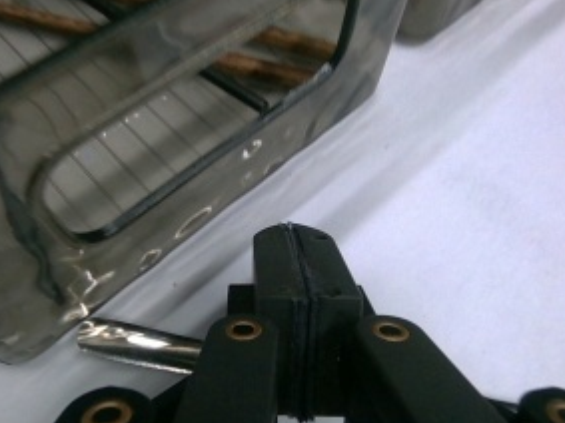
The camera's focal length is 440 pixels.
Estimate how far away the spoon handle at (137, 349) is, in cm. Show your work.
True size ~ 1.1 cm
Edges: (134, 364), (143, 325)
Size in the image = sqrt((143 - 134)**2 + (364 - 325)**2) = 40 px
Distance = focal length * true size / size in the image = 440 * 1.1 / 40 = 12.1 cm
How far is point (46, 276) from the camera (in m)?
0.093
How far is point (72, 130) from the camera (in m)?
0.069
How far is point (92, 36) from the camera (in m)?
0.061
